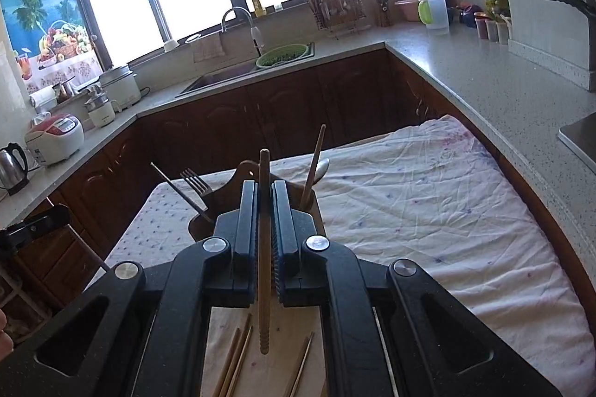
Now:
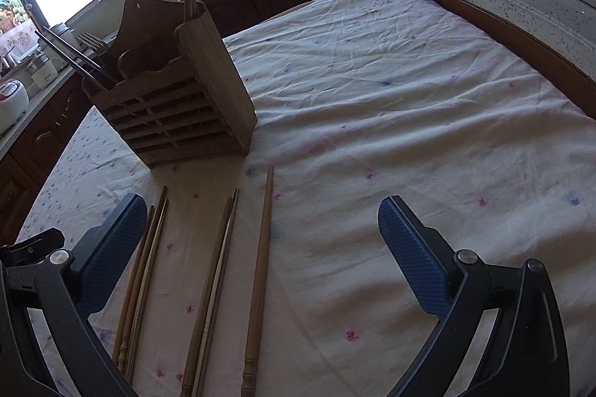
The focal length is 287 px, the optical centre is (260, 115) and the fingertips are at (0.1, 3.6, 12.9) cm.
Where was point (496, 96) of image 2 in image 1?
[514, 284]
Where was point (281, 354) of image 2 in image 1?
out of view
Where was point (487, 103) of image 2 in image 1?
[506, 291]
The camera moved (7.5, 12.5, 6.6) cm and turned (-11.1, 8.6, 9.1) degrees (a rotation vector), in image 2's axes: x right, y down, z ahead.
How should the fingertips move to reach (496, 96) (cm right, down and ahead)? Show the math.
In image 1: (514, 284)
Lens distortion: too large to triangulate
Estimated depth ≈ 19.3 cm
Right of the camera ≈ 21.2 cm
Down from the camera ≈ -1.7 cm
From the fingertips = (right, down, depth) − fingertips = (21.2, -1.7, 19.3) − (0.1, 3.6, 12.9) = (21.1, -5.3, 6.4) cm
Between the fingers? no
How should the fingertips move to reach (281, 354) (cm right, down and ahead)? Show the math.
In image 1: out of view, so can't triangulate
Estimated depth ≈ 12.4 cm
Right of the camera ≈ 1.2 cm
Down from the camera ≈ 14.1 cm
From the fingertips = (right, down, depth) − fingertips = (1.2, 14.1, 12.4) − (0.1, 3.6, 12.9) = (1.1, 10.5, -0.5) cm
Between the fingers? no
